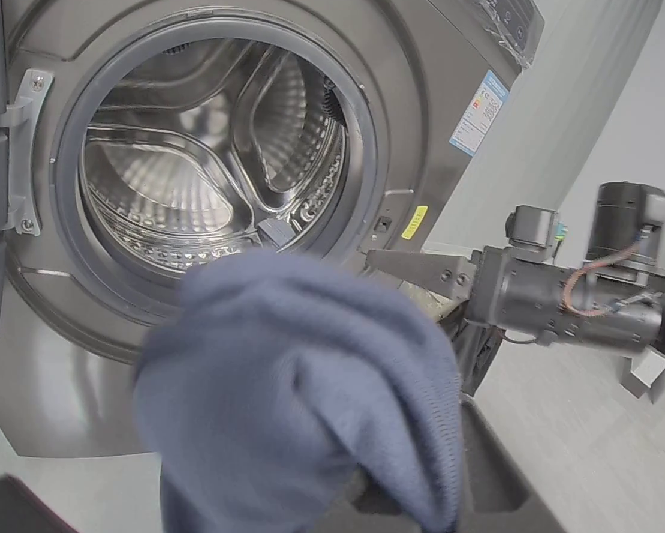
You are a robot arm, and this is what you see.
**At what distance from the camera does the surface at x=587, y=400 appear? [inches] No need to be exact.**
It's about 39 in away.

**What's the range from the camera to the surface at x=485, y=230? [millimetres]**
I'd say 1576 mm.

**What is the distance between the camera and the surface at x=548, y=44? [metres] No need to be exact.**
0.90 m.

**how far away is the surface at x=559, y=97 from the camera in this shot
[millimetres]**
I'd say 1139 mm.

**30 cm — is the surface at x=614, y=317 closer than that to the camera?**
yes

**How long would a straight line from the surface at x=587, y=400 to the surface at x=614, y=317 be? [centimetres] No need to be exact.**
I get 133 cm.

